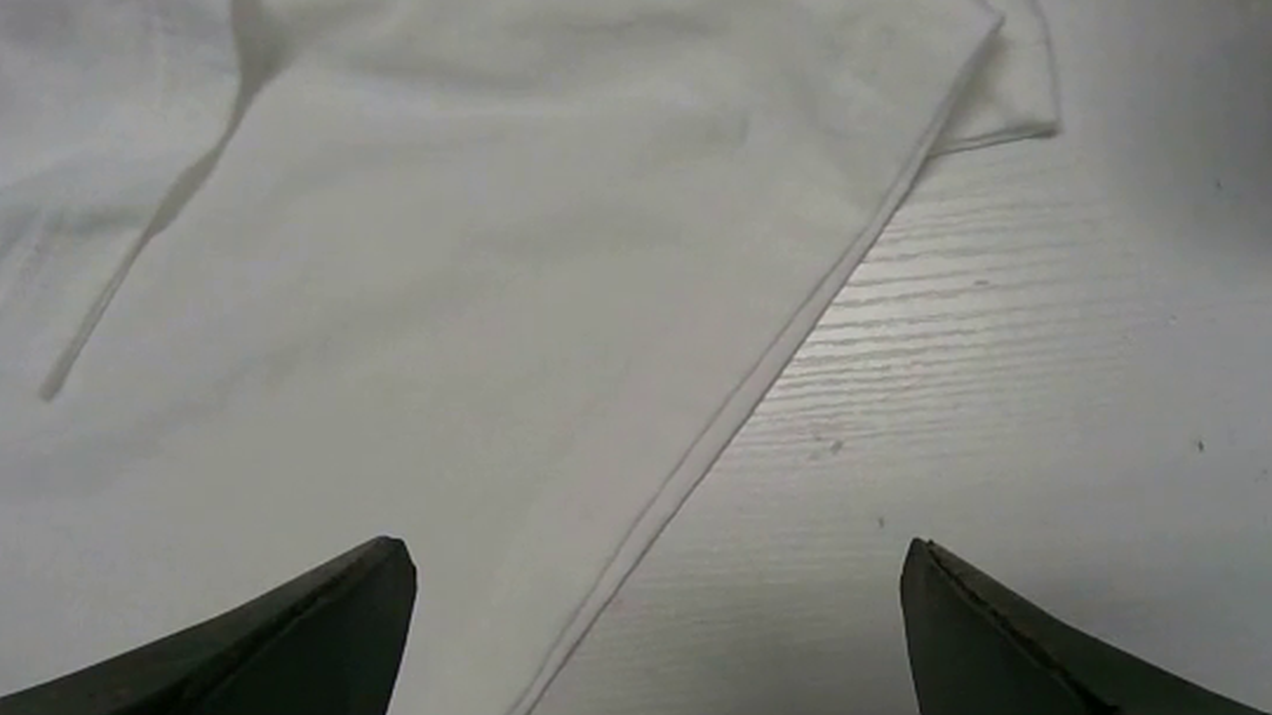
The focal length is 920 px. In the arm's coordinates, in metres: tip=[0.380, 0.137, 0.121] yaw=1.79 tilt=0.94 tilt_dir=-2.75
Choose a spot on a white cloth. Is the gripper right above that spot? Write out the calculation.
White cloth: pixel (90, 62)
Going straight down, the gripper lands at: (758, 535)
Gap right in the image ≈ -0.218 m
Gap up in the image ≈ 0.148 m
Image right, in the arm's axes = (cos(yaw), sin(yaw)) = (cos(1.79), sin(1.79)) = (-0.217, 0.976)
Image up, in the arm's axes = (-sin(yaw), cos(yaw)) = (-0.976, -0.217)
Move = gap right × image right + gap up × image up = -0.218 × (-0.217, 0.976) + 0.148 × (-0.976, -0.217) = (-0.097, -0.245) m
Target = tip + move = (0.380, 0.137) + (-0.097, -0.245) = (0.283, -0.108) m
Length of the move = √((-0.097)² + (-0.245)²) = 0.264 m
Lined up (within 0.02 m)? 0.264 ≥ 0.02, so no
